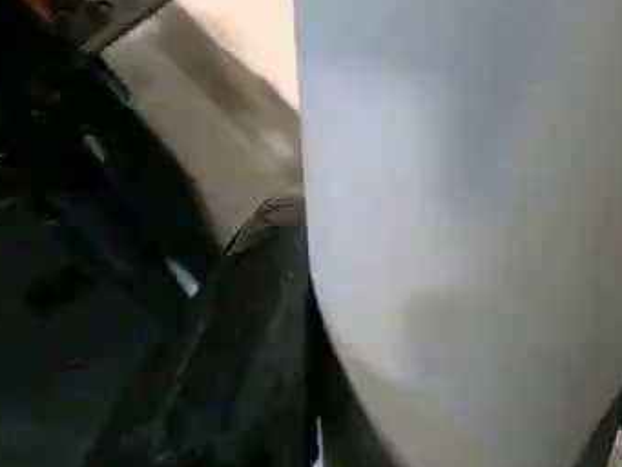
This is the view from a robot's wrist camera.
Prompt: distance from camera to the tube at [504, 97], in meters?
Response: 0.050 m

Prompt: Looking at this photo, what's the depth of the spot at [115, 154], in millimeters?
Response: 231 mm

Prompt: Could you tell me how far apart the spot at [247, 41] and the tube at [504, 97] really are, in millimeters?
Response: 256 mm

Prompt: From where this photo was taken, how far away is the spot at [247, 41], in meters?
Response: 0.293 m

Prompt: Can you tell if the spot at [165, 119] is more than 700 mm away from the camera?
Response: No

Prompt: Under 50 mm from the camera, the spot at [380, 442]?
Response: No

